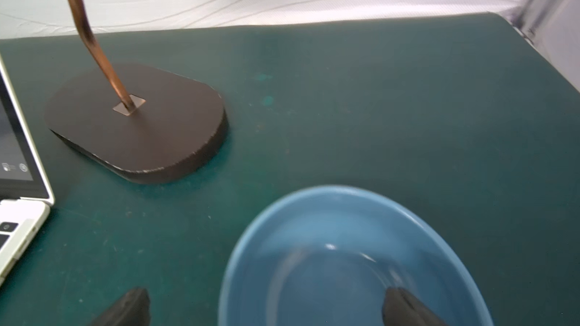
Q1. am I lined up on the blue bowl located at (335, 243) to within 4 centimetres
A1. no

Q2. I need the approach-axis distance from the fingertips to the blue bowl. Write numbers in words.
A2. seven centimetres

